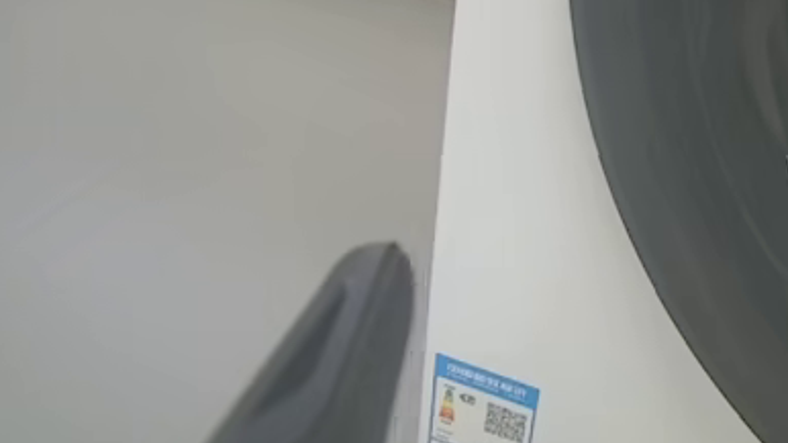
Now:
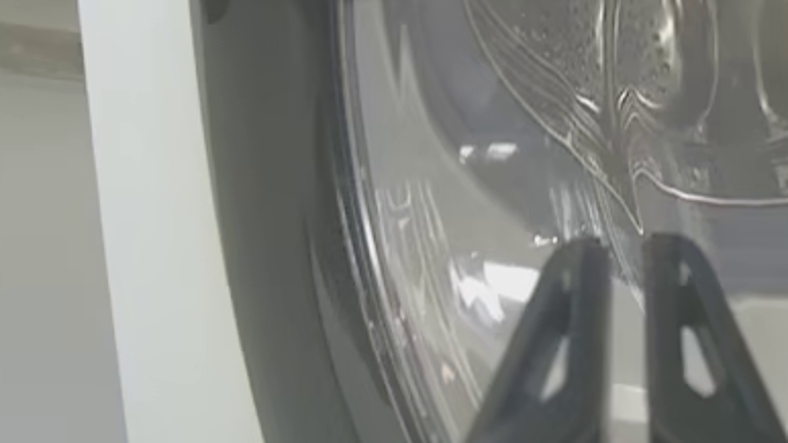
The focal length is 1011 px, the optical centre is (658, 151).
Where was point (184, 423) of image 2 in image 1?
[483, 303]
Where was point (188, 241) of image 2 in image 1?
[523, 133]
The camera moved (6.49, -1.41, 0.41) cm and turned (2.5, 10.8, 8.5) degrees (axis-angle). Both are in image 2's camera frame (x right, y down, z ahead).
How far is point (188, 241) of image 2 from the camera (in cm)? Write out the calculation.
In image 1: (523, 133)
Lens distortion: small
Without the rotation = (523, 133) rotated by (-2.5, -10.8, -8.5) degrees = (324, 213)
Shift in x = 324 - 188 = 136 px
Pixels from centre = 324 - 658 = -334 px
Depth = (focal length * move right - pixels from centre * move ahead) / shift = (1011 * 6.49 - (-334) * 0.41) / 136 = (6561.39 - (-136.94)) / 136 = 6698.33 / 136 = 49.3 cm
